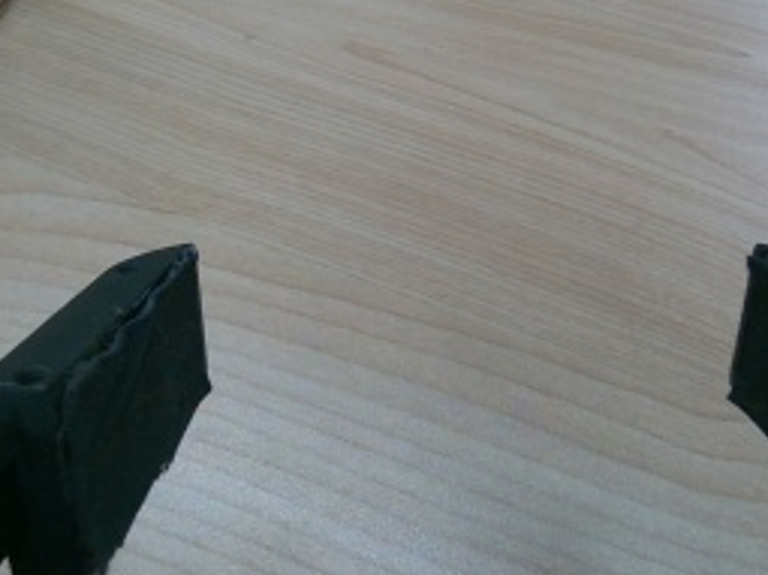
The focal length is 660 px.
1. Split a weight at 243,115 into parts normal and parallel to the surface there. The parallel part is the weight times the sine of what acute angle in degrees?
0 degrees.
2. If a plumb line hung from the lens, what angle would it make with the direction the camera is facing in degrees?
33 degrees.
